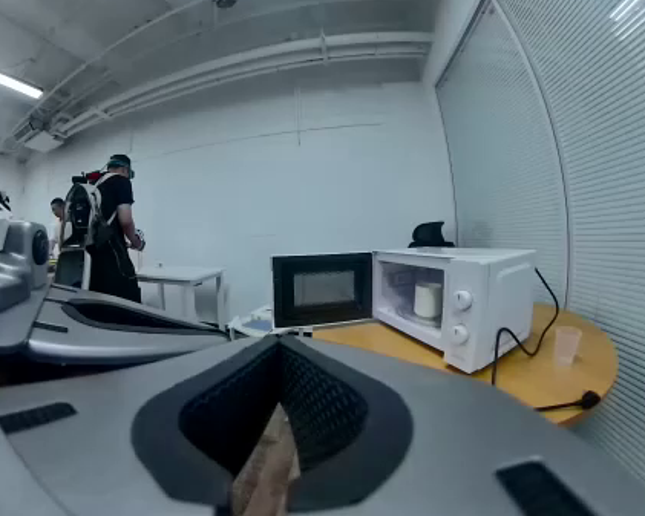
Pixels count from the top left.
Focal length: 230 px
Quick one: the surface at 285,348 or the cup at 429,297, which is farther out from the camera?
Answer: the cup at 429,297
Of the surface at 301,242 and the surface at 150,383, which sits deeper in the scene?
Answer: the surface at 301,242
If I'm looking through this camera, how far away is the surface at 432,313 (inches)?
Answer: 28.0 inches
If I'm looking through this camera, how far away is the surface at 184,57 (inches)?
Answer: 72.3 inches
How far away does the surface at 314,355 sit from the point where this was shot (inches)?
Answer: 3.6 inches
